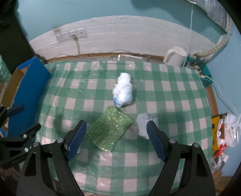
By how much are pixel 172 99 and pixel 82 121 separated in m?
0.258

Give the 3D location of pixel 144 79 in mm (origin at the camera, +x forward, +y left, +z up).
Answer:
(281, -88, 58)

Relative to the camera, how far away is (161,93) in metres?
0.261

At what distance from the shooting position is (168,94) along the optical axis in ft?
0.846

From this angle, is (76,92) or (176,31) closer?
(76,92)

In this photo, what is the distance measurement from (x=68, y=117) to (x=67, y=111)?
0.063ft

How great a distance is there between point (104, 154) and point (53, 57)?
1.222 metres

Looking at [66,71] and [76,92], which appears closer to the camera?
[76,92]

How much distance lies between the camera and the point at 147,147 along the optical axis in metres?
0.199

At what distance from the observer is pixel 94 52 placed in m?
0.842

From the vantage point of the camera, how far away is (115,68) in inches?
11.57

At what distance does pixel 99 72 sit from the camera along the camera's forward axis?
29.4cm

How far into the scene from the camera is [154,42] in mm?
661

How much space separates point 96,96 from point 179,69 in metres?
0.308

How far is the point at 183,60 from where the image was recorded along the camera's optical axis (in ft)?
1.773

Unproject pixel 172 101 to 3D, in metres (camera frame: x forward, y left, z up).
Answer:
(0.248, -0.172, -0.011)

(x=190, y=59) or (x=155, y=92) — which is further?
(x=190, y=59)

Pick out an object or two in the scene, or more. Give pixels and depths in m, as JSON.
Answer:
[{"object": "green checked tablecloth", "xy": [173, 93], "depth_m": 0.257}, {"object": "small grey-white cloth", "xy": [144, 124], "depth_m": 0.195}, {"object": "white kettle", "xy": [175, 56], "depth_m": 0.550}]
